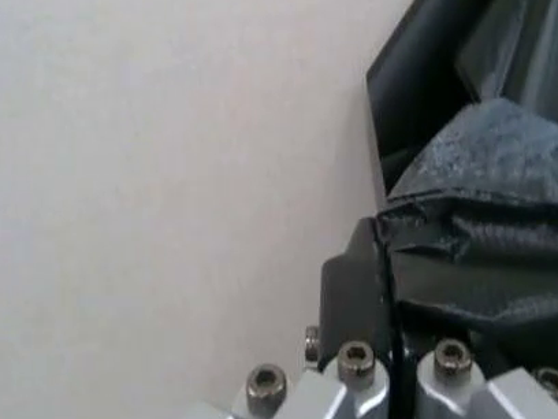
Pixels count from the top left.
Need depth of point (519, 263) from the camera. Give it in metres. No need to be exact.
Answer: About 0.12 m
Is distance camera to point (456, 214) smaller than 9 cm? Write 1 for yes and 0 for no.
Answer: 0
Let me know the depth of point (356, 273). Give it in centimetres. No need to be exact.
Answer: About 12 cm
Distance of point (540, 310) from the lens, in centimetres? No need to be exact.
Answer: About 11 cm
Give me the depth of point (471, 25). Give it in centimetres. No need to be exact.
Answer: About 22 cm
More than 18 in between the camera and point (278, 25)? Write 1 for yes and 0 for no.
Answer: 0
